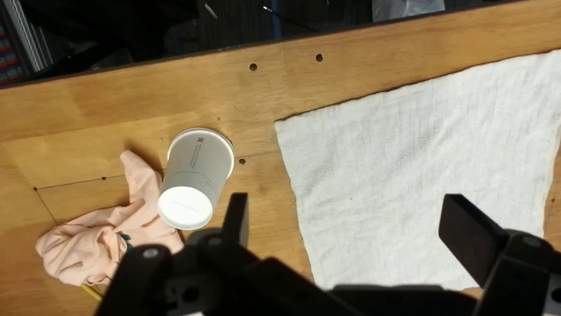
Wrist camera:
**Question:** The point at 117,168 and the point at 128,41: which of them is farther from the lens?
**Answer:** The point at 128,41.

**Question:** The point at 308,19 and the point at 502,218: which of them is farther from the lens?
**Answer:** The point at 308,19.

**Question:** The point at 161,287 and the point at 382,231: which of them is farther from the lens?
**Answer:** The point at 382,231.

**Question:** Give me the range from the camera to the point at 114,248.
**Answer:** 53.4 cm.

